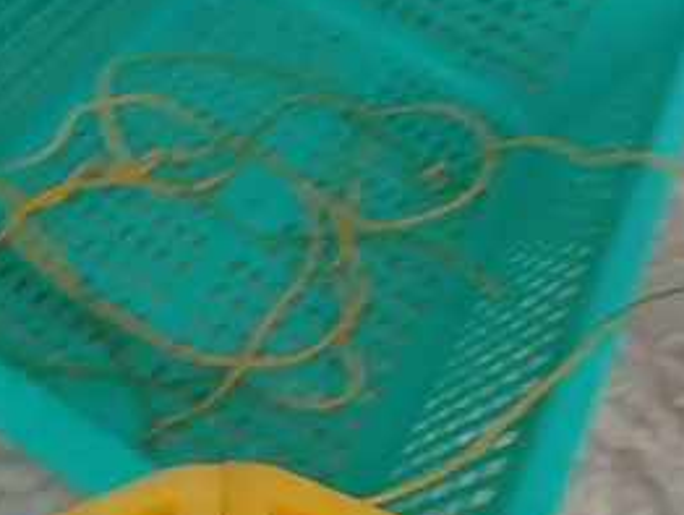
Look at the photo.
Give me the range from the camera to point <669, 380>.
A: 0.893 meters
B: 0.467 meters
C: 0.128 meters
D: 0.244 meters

B

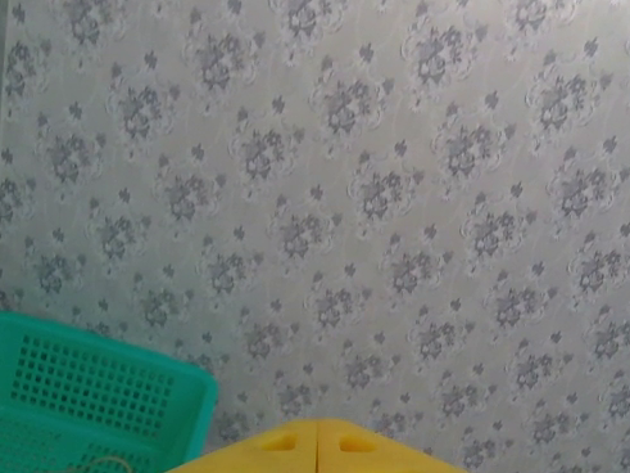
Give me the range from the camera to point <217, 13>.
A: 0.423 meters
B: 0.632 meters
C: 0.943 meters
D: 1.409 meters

A

